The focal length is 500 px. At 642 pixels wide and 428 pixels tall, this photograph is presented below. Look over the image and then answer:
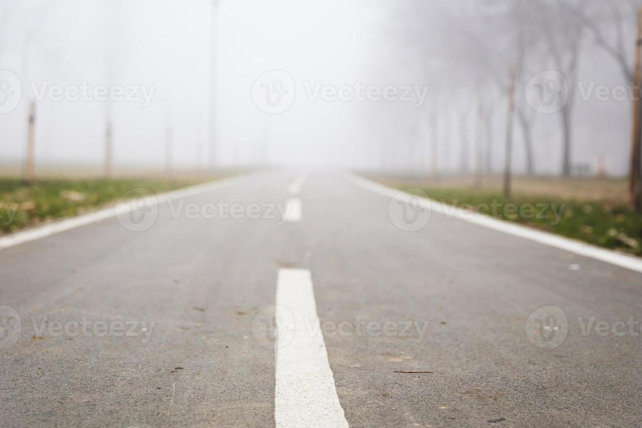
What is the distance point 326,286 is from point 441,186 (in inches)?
644

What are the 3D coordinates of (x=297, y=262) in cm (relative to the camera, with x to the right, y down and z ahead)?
(-24, 48, 489)

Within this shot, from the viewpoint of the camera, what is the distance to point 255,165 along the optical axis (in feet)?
210

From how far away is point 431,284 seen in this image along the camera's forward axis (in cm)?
408

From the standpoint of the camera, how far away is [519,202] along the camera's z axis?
10839mm

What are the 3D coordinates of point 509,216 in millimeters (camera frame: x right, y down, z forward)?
(3395, 46, 9059)

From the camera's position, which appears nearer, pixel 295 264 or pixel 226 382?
pixel 226 382

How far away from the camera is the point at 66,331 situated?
2.73 meters

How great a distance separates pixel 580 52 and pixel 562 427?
31431 millimetres

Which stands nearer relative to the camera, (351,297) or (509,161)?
(351,297)

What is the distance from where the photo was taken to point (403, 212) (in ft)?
31.5

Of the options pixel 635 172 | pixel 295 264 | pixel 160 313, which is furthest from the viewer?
pixel 635 172

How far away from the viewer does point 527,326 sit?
305cm

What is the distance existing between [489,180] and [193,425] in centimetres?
2349

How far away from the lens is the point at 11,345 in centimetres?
248

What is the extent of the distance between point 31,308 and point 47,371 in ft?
3.65

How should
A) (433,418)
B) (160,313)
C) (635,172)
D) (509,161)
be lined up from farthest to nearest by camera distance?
(509,161), (635,172), (160,313), (433,418)

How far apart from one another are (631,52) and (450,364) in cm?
2429

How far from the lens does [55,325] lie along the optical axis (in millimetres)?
2807

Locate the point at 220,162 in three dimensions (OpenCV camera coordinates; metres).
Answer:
(-15.04, -7.63, 73.98)

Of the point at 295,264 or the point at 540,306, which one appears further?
the point at 295,264

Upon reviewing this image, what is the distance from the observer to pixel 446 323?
10.0 ft

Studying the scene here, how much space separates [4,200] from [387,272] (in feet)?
22.8
